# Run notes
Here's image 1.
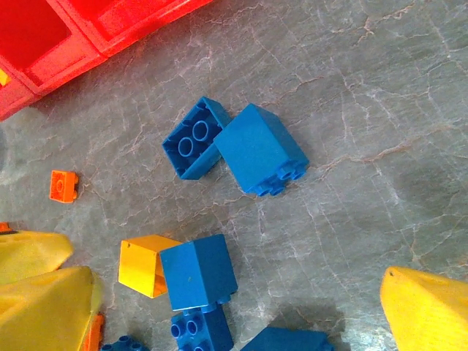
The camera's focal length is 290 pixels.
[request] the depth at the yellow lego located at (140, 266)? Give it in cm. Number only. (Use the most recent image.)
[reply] 19.9
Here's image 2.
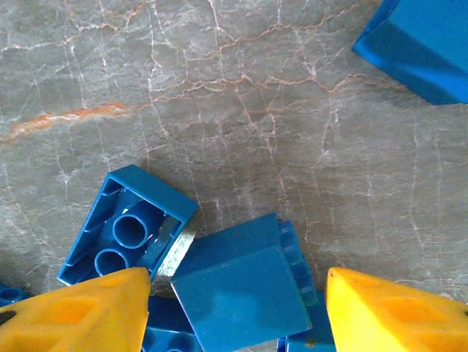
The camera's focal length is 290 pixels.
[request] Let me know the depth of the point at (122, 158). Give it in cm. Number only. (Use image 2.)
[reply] 12.0
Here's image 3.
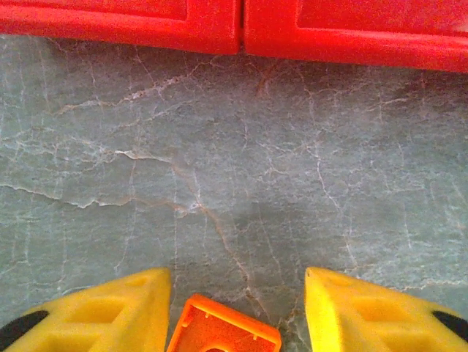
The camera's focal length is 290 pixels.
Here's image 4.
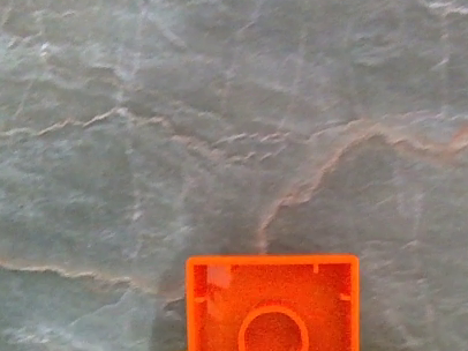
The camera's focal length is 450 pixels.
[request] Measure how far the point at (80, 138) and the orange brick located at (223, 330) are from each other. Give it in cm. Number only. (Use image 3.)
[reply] 9.4
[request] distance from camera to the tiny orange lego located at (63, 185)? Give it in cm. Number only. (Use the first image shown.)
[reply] 29.9
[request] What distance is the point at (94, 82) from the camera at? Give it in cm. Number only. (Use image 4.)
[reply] 10.7
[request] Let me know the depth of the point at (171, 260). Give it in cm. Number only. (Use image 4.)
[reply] 10.0
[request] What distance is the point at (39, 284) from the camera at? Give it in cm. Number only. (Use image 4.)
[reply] 10.2
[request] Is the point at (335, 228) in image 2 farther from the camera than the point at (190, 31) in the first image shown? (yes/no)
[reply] no
